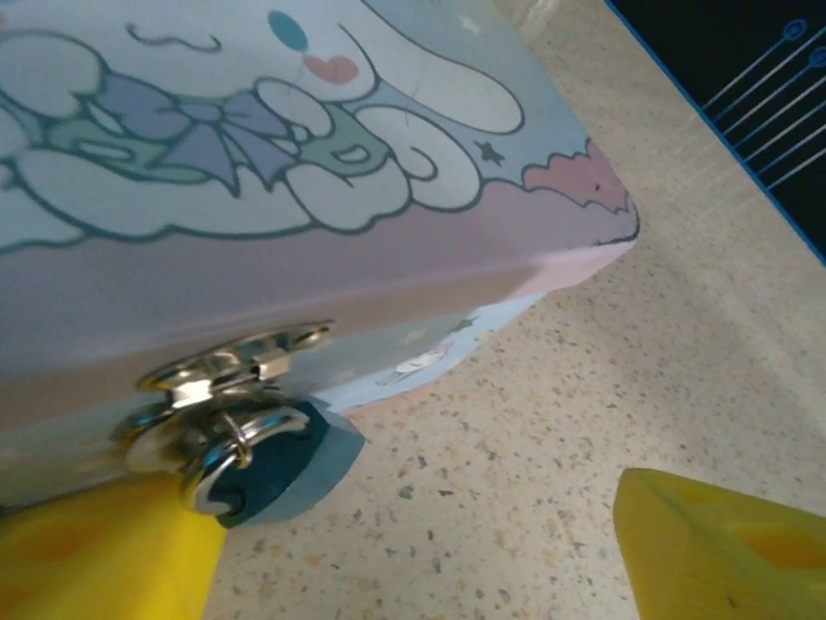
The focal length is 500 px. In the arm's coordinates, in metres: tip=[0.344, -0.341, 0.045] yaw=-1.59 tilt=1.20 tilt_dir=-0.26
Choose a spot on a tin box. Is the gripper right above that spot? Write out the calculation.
Tin box: at (389, 155)
Spot straight below the gripper: (347, 532)
Gap right in the picture ≈ -0.031 m (measured parallel to the ground, though from here the point appears right of the landing spot)
Gap up in the picture ≈ 0.029 m
Picture right, in the arm's axes = (cos(yaw), sin(yaw)) = (cos(-1.59), sin(-1.59)) = (-0.019, -1.000)
Picture up, in the arm's axes = (-sin(yaw), cos(yaw)) = (1.000, -0.019)
Move = gap right · picture right + gap up · picture up = -0.031 · (-0.019, -1.000) + 0.029 · (1.000, -0.019) = (0.030, 0.030) m
New position = tip + move = (0.344, -0.341) + (0.030, 0.030) = (0.374, -0.311) m
Length of the move = √(0.030² + 0.030²) = 0.042 m
Lined up (within 0.02 m)? 0.042 ≥ 0.02, so no
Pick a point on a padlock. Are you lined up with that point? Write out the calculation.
Padlock: at (294, 457)
Spot straight below the gripper: (347, 532)
Gap right in the picture ≈ -0.025 m
Gap up in the picture ≈ 0.002 m
Picture right, in the arm's axes = (cos(yaw), sin(yaw)) = (cos(-1.59), sin(-1.59)) = (-0.019, -1.000)
Picture up, in the arm's axes = (-sin(yaw), cos(yaw)) = (1.000, -0.019)
Move = gap right · picture right + gap up · picture up = -0.025 · (-0.019, -1.000) + 0.002 · (1.000, -0.019) = (0.002, 0.025) m
New position = tip + move = (0.344, -0.341) + (0.002, 0.025) = (0.346, -0.316) m
Length of the move = √(0.002² + 0.025²) = 0.025 m
Lined up (within 0.02 m)? 0.025 ≥ 0.02, so no
